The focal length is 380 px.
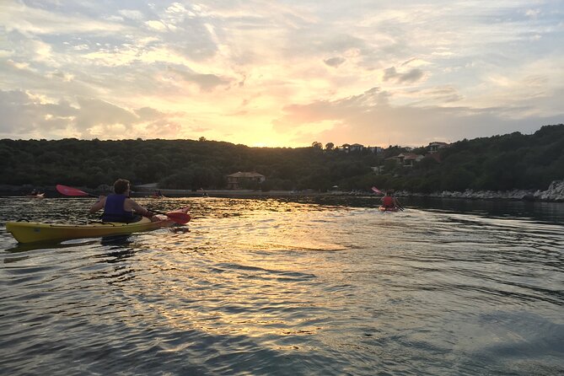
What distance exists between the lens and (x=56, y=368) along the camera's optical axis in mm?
3727

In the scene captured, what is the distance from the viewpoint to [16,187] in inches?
2581

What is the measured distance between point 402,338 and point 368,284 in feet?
8.59

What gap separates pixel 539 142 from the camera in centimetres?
7794

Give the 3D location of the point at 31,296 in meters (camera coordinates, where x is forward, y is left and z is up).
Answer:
(6.11, 4.08, -1.76)

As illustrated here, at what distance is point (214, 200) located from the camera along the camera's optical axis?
49.2 meters

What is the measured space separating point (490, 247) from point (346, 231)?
18.3 ft

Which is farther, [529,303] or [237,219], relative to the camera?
[237,219]

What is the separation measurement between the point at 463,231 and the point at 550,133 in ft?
259

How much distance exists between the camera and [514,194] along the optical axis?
217ft

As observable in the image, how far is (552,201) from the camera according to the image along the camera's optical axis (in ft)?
180

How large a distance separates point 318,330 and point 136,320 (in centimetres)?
248

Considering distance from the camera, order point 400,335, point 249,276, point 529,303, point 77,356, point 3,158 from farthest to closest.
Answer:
point 3,158
point 249,276
point 529,303
point 400,335
point 77,356

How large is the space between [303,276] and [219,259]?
262 cm

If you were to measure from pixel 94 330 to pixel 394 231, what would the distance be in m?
13.8

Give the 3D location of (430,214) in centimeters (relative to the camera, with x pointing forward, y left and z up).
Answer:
(2747, -1086, -194)

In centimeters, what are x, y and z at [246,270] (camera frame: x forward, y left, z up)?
(836, 79, -183)

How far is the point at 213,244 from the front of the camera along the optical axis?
12133 millimetres

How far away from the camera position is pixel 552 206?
43562mm

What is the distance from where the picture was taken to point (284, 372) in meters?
3.90

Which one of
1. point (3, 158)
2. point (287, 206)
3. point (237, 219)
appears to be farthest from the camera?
point (3, 158)

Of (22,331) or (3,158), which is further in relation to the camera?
(3,158)

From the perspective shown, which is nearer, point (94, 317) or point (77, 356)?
point (77, 356)
